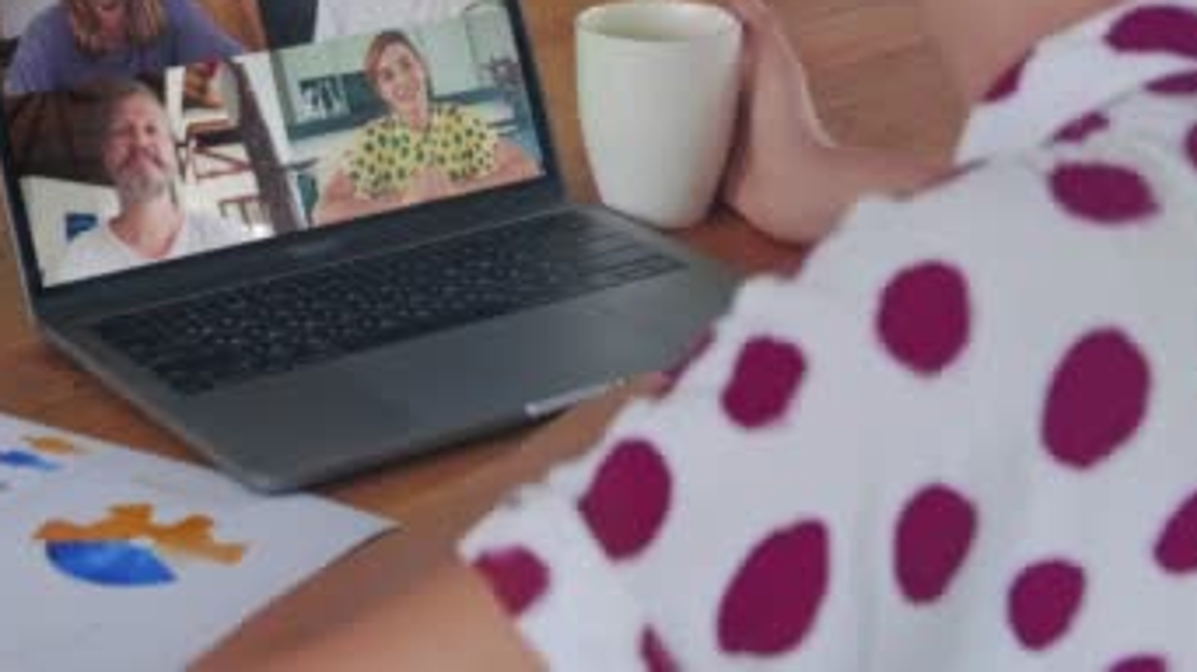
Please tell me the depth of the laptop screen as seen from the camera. 187 centimetres
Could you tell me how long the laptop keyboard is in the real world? 26 centimetres
